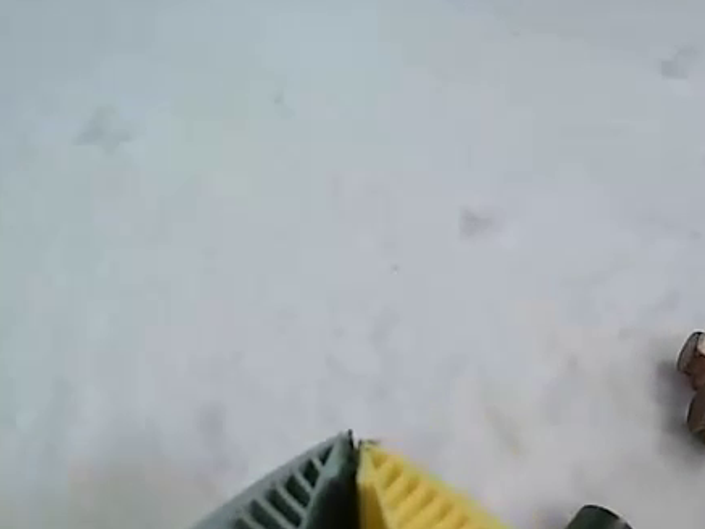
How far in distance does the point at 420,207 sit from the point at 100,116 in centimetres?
13.8

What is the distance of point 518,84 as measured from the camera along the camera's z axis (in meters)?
0.331

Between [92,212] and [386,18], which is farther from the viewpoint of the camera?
[386,18]

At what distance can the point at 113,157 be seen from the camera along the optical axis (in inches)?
11.58

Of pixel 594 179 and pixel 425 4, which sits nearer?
pixel 594 179

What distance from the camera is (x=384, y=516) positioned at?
102 mm

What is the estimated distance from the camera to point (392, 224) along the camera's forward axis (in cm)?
27.1

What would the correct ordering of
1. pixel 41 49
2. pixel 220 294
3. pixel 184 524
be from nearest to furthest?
pixel 184 524
pixel 220 294
pixel 41 49

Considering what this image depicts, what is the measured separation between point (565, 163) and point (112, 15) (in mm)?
224

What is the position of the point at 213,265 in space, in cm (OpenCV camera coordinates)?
(-4.8, 0.0, 25.7)

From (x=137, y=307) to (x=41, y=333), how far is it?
1.17 inches

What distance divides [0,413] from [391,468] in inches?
5.96

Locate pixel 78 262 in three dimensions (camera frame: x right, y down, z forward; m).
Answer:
(-0.094, -0.001, 0.258)

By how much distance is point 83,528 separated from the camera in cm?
19.6

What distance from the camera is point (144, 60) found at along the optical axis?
1.105ft

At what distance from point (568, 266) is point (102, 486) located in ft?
0.550

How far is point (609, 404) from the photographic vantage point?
0.220 m

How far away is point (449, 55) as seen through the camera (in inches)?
13.56

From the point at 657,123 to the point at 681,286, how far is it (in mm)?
94

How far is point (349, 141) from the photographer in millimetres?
303

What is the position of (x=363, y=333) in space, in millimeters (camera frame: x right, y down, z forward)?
(4, 23, 238)

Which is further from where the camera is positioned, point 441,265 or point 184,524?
point 441,265

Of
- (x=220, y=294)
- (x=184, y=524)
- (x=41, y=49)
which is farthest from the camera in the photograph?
(x=41, y=49)
